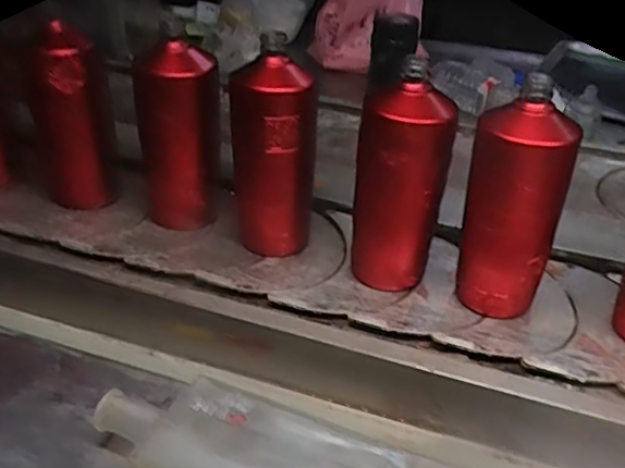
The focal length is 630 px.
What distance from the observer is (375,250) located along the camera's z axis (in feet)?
2.047

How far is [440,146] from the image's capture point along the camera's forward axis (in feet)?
1.862

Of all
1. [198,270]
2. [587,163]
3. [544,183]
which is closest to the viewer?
[544,183]

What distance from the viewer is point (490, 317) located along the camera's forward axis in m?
0.605

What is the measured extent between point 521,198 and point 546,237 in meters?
0.055

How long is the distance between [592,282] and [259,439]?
0.413m

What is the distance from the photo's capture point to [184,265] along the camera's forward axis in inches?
26.67

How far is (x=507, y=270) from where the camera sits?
1.888 feet

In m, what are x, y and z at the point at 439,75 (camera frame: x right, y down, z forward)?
(0.243, -0.303, 1.201)

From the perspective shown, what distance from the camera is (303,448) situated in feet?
1.418

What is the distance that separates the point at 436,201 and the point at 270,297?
0.620 ft

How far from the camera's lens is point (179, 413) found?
0.461m

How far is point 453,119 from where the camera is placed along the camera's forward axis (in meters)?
0.563

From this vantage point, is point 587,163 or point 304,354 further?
point 587,163

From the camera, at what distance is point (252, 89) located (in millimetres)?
622

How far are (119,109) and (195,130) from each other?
0.250 metres

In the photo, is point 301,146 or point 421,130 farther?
point 301,146

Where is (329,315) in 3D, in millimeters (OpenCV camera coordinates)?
(16, 79, 609)

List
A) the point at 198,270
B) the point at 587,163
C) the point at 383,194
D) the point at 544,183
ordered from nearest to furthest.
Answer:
the point at 544,183
the point at 383,194
the point at 198,270
the point at 587,163

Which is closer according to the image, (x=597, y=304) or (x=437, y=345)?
(x=437, y=345)

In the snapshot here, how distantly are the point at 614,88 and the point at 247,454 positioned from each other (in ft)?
4.319

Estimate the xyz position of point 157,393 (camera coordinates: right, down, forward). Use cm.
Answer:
(-13.4, 13.8, 54.3)

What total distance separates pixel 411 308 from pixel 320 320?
0.299 feet
